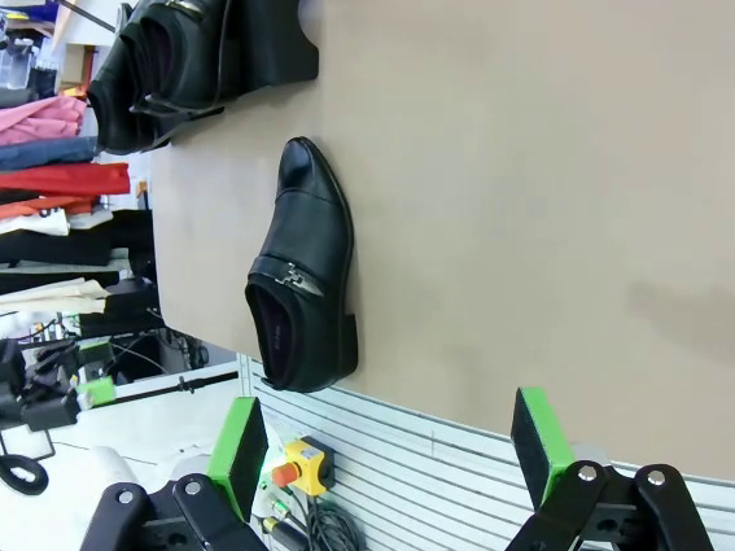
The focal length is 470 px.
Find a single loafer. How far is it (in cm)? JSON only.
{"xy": [301, 274], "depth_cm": 46.1}
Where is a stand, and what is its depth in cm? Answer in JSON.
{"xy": [279, 14], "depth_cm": 46.4}
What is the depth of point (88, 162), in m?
1.634
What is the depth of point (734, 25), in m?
0.226
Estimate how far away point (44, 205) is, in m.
1.490
